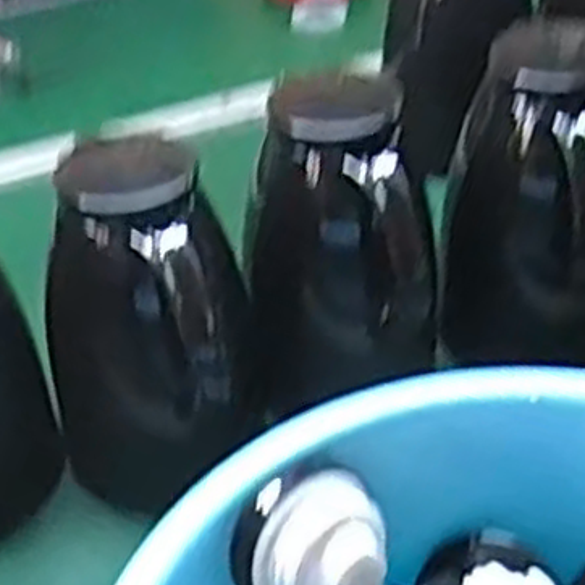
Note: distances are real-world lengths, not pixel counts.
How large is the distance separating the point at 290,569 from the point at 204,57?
0.77 meters

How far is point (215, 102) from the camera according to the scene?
3.460ft

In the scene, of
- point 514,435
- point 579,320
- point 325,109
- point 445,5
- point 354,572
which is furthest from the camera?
point 445,5

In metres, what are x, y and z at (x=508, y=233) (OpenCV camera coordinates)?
(0.134, -0.037, 0.718)

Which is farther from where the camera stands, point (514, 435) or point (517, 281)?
point (517, 281)

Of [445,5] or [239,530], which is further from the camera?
[445,5]

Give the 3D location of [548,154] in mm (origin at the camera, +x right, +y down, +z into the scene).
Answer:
(153, -82, 690)

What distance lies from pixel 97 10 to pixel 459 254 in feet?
2.06

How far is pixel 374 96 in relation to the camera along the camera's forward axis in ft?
2.15

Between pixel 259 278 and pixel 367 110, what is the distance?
0.436 feet

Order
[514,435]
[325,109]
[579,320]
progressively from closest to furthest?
1. [514,435]
2. [325,109]
3. [579,320]

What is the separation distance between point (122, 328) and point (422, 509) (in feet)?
0.65

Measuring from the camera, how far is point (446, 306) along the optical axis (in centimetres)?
74.7

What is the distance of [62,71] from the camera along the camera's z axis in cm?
113.1

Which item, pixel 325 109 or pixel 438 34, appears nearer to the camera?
pixel 325 109

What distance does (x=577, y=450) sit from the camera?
1.878 feet

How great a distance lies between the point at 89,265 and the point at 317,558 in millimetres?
215

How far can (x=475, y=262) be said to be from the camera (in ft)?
2.40

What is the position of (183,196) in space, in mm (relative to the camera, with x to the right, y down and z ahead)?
(-58, -51, 600)

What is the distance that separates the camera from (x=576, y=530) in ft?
1.95

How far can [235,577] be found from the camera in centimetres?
51.3

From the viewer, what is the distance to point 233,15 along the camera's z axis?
120.9 centimetres

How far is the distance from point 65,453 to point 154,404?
0.262 ft
